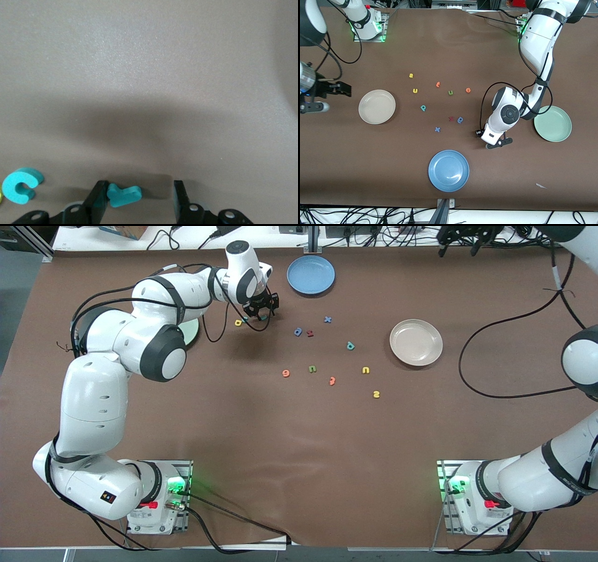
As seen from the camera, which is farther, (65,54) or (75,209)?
(65,54)

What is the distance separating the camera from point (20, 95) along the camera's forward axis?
0.455 feet

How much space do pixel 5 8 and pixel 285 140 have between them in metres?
0.237

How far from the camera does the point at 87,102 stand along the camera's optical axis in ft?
0.472

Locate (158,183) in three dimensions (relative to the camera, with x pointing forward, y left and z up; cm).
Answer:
(15.7, -0.8, -5.9)

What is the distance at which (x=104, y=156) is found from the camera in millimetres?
150

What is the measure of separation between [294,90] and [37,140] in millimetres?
210

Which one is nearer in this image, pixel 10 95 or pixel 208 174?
pixel 10 95

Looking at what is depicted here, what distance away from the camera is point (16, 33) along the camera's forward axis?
13.4 centimetres

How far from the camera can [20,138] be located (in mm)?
142

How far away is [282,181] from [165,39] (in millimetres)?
160

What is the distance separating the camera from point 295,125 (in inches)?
6.44

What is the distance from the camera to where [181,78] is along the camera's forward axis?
0.488 ft

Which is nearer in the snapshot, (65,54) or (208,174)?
(65,54)

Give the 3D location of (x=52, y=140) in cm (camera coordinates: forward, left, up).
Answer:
(14.5, 7.3, -2.1)

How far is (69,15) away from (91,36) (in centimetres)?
2.0

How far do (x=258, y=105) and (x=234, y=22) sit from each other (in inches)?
2.69

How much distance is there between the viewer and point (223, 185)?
163 mm

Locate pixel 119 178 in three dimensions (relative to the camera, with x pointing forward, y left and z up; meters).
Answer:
(0.153, 0.023, -0.053)

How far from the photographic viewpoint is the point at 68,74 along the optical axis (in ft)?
0.460

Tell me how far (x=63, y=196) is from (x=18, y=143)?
53 millimetres
